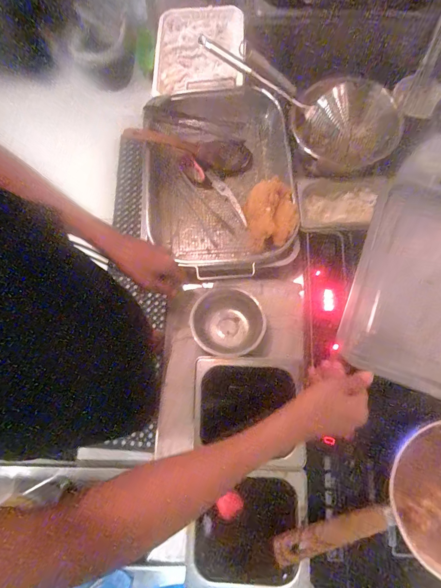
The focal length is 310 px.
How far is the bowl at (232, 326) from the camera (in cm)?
58.5
